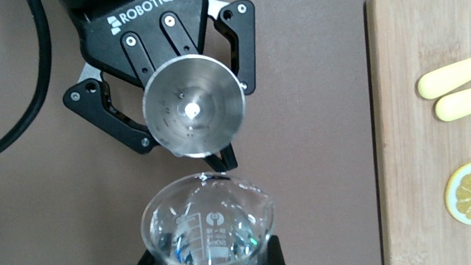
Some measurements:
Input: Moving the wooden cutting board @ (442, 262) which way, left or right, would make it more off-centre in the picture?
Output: Right.
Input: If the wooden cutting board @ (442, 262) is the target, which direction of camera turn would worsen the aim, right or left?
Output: Left.
